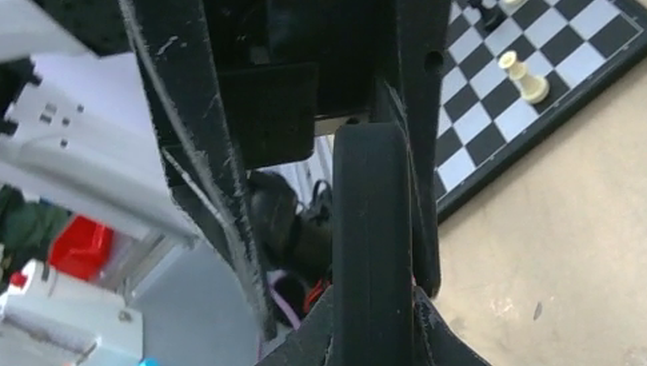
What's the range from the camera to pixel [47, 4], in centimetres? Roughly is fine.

30 cm.

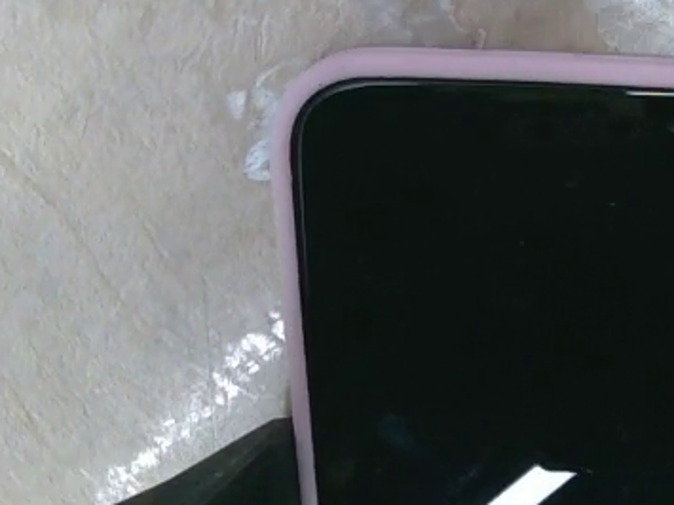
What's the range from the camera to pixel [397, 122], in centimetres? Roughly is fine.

12 cm.

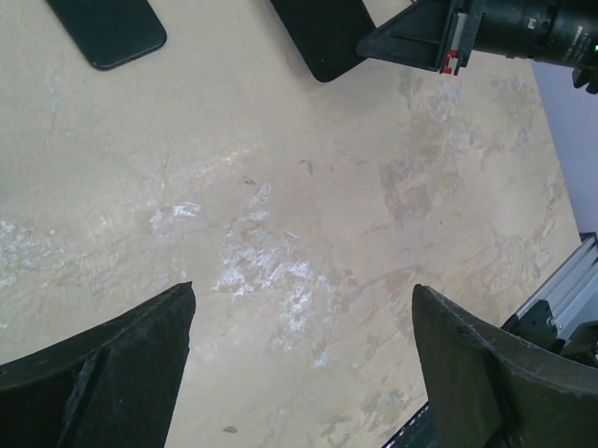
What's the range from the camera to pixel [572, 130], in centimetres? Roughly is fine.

67 cm.

